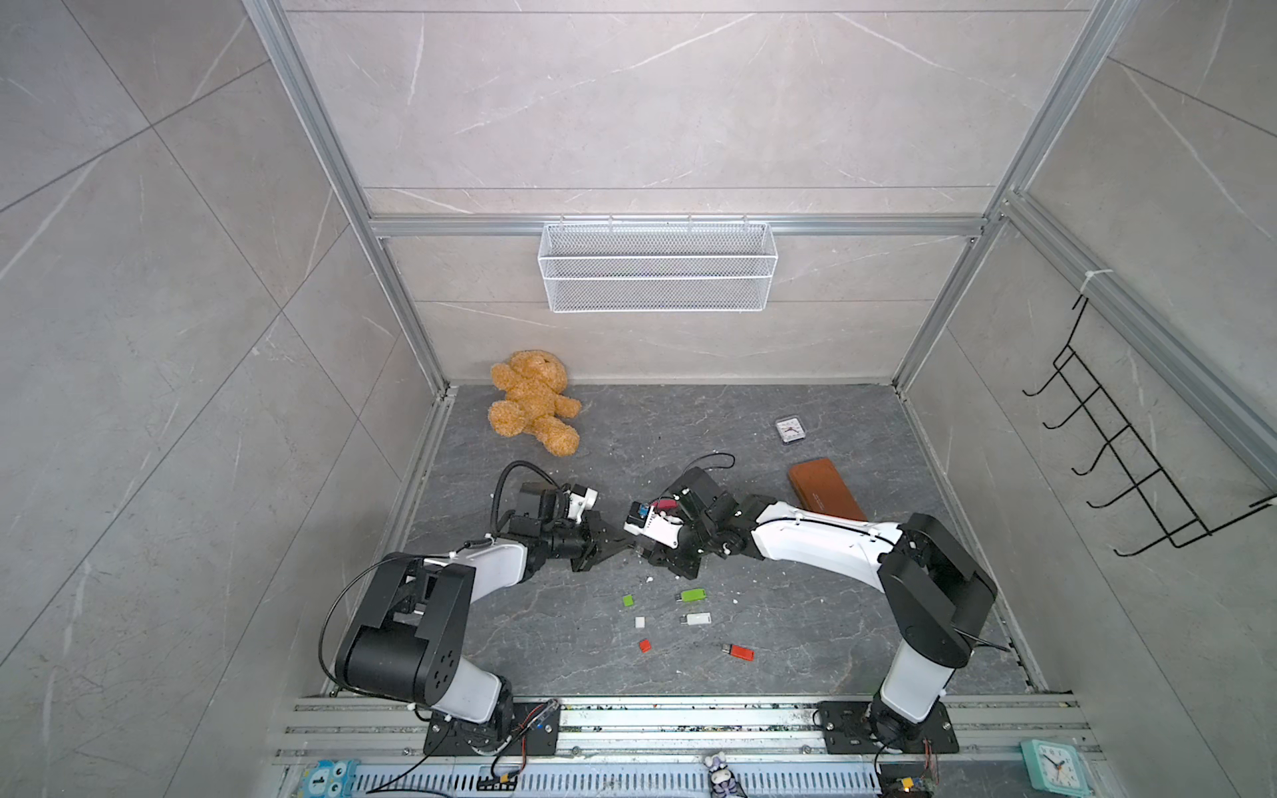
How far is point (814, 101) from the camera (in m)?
0.786
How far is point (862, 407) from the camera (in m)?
1.188
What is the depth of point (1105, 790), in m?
0.719
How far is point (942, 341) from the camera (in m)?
1.121
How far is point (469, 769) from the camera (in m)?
0.722
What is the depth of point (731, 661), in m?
0.820
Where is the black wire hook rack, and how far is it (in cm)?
(1180, 526), 59.2 cm
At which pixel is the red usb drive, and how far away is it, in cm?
(742, 653), 82.1 cm
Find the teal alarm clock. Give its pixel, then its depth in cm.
(1055, 769), 70.2 cm
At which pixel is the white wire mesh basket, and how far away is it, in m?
(575, 275), 0.954 m
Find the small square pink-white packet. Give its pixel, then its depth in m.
(791, 429), 1.112 m
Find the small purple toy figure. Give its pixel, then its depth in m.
(722, 783), 0.683 m
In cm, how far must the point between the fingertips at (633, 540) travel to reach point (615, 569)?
9.2
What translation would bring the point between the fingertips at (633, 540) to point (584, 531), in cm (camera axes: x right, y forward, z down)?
-7.9, -5.9, -3.1
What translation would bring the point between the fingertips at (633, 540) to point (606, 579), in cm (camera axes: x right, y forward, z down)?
-5.2, 3.8, 8.1
